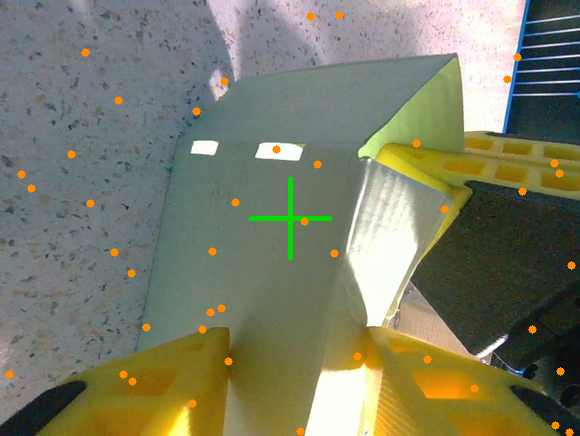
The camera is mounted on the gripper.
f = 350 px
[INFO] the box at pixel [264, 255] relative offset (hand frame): 0.3 inches left, 0.8 inches up, 0.5 inches forward
